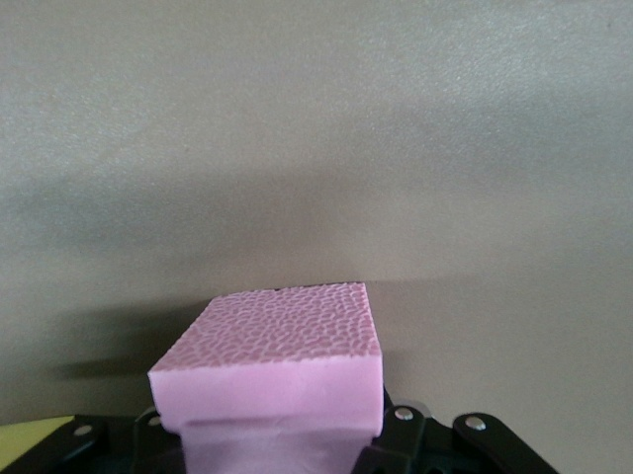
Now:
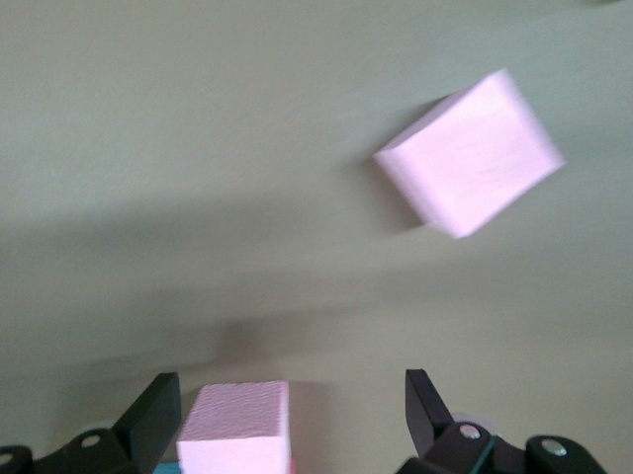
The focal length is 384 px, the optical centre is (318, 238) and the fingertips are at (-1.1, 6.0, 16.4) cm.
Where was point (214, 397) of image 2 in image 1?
[233, 307]
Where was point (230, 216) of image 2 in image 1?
out of view
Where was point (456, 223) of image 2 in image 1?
out of view
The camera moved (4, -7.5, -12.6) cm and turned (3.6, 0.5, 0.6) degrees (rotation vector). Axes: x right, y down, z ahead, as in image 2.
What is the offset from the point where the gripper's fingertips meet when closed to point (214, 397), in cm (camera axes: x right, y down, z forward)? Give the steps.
Same point in image 1: (233, 307)
Lens distortion: small
With the camera's turn undone = (233, 307) rotated by (-3.6, -0.5, -0.6) degrees = (229, 333)
Parallax in y = 333 - 397 = -64 px
Pixels from centre = 333 - 238 = 95 px
Depth = (focal length * move down - pixels from centre * move ahead) / parallax = (384 * (-7.5) - 95 * (-12.6)) / (-64) = (-2880 - (-1197)) / (-64) = -1683 / (-64) = 26.3 cm
Right of the camera: about -7.2 cm
Down from the camera: about 11.0 cm
From the fingertips = (right, down, depth) - fingertips = (-7.2, 11.0, 26.3) - (-1.1, 6.0, 16.4) = (-6.1, 5.0, 9.9) cm
Between the fingers? no
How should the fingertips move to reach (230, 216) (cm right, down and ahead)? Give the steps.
Same point in image 1: out of view, so can't triangulate
Depth: about 25.6 cm
Right of the camera = (x - centre x) * depth / focal length = (230 - 318) * 25.6 / 384 = -5.9 cm
Down from the camera = (y - centre y) * depth / focal length = (216 - 238) * 25.6 / 384 = -1.5 cm
From the fingertips = (right, down, depth) - fingertips = (-5.9, -1.5, 25.6) - (-1.1, 6.0, 16.4) = (-4.8, -7.5, 9.2) cm
Between the fingers? no
